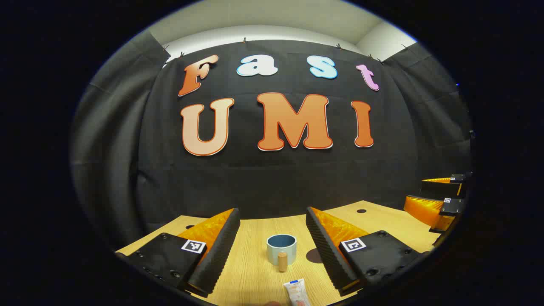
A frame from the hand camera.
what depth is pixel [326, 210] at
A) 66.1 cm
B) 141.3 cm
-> A) 66.1 cm
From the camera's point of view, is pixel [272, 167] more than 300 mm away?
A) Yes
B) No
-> A) Yes
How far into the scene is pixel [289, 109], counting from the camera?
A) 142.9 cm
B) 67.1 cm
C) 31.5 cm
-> B) 67.1 cm
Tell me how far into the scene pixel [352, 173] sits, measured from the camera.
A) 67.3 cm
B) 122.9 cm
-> A) 67.3 cm
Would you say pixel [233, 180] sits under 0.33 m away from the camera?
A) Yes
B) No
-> B) No
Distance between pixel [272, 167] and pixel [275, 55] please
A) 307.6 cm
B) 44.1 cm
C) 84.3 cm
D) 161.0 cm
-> C) 84.3 cm
